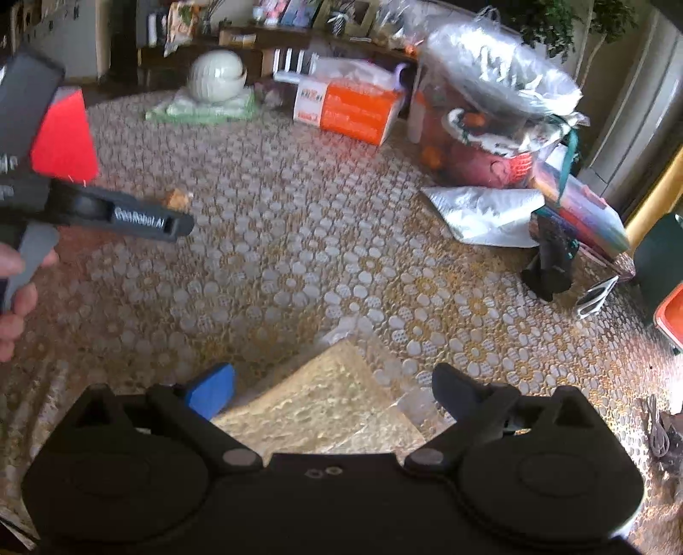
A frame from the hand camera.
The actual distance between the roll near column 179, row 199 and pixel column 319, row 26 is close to 1764 millimetres.
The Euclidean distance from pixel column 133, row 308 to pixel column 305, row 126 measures 330 millimetres.
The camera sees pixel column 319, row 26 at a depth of 1313 millimetres.
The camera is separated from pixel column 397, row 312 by 229 millimetres.
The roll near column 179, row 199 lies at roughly 237 millimetres from the camera.
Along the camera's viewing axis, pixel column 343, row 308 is 223 millimetres out.
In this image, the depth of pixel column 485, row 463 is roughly 51 millimetres.
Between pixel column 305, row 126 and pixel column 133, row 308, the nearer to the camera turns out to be pixel column 133, row 308.
